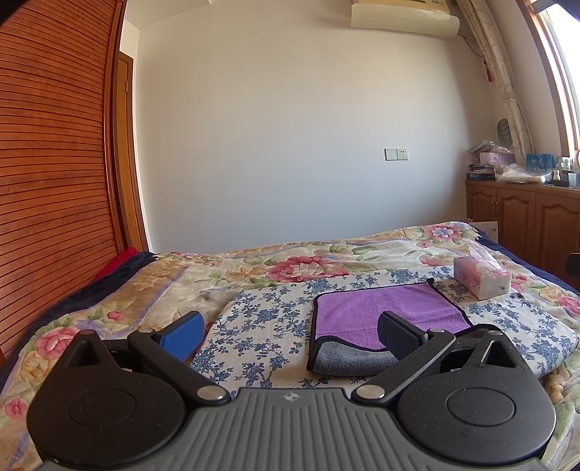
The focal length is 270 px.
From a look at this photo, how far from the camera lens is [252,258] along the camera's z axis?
98.8cm

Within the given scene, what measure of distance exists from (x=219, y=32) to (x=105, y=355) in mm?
2132

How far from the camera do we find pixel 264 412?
0.05 meters

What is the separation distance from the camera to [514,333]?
12.04 inches

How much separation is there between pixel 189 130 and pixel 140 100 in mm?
536

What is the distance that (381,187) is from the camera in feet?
5.46

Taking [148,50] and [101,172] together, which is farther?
[148,50]

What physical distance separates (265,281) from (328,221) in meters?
1.05

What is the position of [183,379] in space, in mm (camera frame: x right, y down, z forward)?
(-31, 36, 65)

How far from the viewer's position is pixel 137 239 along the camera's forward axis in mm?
1659

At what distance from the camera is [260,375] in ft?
1.10

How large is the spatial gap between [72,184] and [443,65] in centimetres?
226.5

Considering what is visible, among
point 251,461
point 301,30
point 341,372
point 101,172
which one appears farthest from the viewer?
point 301,30

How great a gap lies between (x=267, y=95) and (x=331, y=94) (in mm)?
415

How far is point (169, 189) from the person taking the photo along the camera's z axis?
1.71 metres

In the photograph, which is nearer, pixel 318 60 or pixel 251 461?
pixel 251 461

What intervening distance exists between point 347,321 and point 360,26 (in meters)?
1.89

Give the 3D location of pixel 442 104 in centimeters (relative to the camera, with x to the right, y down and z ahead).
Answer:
(105.8, -103.7, 148.4)

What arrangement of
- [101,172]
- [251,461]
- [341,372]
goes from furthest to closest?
[101,172], [341,372], [251,461]

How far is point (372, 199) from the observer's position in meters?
1.69

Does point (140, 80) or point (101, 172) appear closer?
point (101, 172)

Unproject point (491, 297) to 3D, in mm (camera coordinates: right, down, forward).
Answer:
(396, 93, 427)

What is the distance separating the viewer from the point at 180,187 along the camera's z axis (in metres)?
1.71
